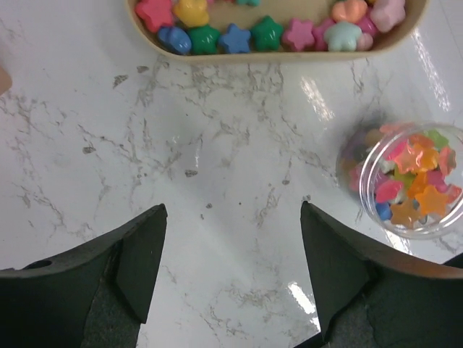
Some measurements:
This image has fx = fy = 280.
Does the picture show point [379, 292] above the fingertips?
No.

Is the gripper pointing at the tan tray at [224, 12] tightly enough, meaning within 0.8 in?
no

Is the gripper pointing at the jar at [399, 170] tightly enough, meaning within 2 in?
no

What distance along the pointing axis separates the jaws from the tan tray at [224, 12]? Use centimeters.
I'd say 14.1 cm.

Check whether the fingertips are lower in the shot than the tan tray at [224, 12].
Yes.

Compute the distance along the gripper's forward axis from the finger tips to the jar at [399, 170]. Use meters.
About 0.053 m.

